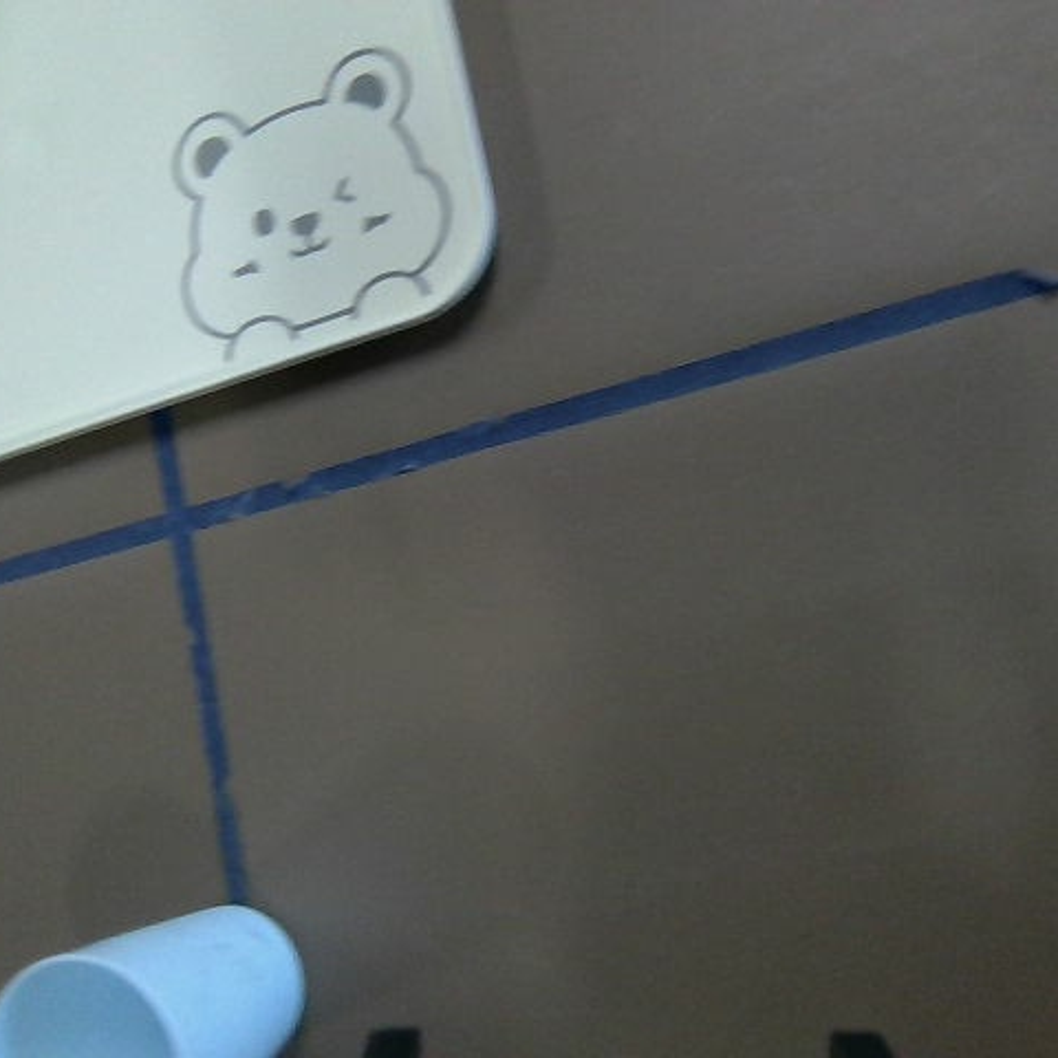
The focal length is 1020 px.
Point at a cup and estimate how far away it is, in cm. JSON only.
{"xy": [208, 981], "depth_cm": 32.3}
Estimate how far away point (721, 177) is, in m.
0.343
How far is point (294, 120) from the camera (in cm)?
39.0
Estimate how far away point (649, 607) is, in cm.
34.5
